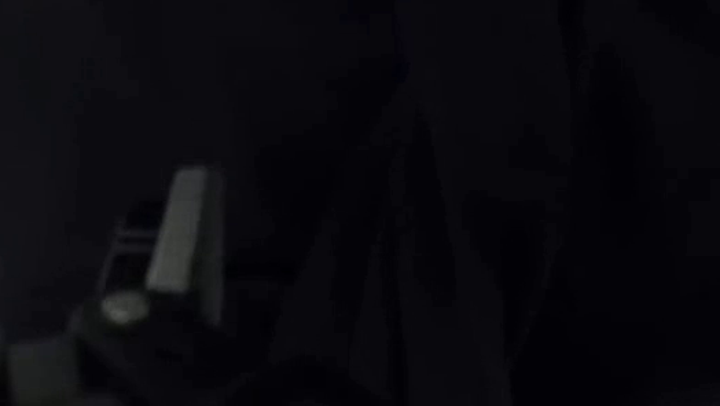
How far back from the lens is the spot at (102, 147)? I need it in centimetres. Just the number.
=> 26.5
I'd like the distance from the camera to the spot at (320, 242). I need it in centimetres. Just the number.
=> 25.4
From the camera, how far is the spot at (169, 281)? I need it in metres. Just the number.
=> 0.125
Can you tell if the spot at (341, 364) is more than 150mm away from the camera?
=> yes
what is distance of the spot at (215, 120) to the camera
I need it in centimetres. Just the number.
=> 25.2
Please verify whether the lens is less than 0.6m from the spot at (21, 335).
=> yes
